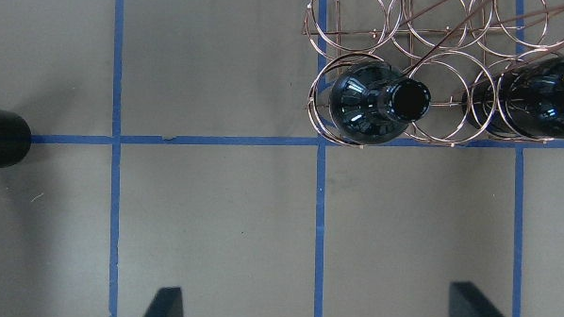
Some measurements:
finger alignment to the basket at column 429, row 11: right by 0.17 meters, up by 0.17 meters
tool tip to the basket at column 429, row 11 along axis: 0.38 meters
